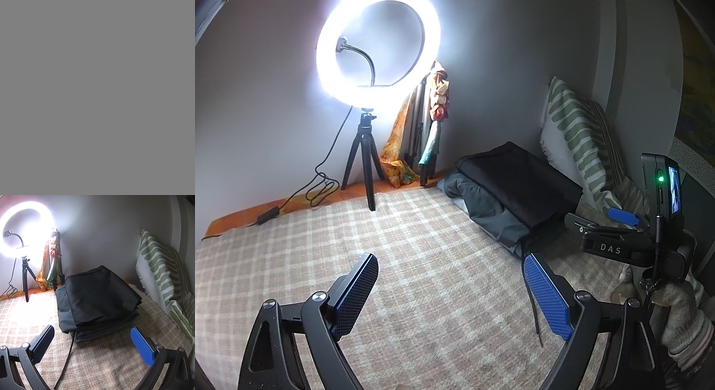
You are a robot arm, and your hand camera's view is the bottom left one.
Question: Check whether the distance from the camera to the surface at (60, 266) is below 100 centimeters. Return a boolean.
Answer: true

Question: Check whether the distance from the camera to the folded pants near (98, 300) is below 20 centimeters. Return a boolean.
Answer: false

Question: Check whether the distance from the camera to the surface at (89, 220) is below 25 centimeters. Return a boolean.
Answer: false

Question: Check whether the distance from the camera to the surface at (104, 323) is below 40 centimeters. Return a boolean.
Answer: true

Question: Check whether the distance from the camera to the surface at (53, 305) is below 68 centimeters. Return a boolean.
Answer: true

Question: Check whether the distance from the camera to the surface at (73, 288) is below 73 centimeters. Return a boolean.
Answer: true

